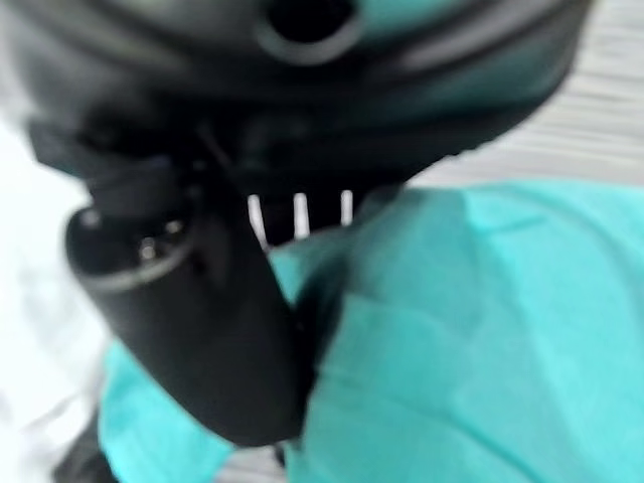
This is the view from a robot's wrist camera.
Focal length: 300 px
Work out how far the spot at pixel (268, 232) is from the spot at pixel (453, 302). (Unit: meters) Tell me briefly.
My estimate is 0.073 meters.
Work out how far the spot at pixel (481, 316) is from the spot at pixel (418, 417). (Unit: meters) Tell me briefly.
My estimate is 0.029 meters.
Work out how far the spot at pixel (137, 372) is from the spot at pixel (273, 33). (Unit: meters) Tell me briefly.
My estimate is 0.101 meters.
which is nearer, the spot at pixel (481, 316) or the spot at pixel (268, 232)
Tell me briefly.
That's the spot at pixel (481, 316).
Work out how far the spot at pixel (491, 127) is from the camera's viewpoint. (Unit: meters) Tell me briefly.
0.062 meters from the camera.
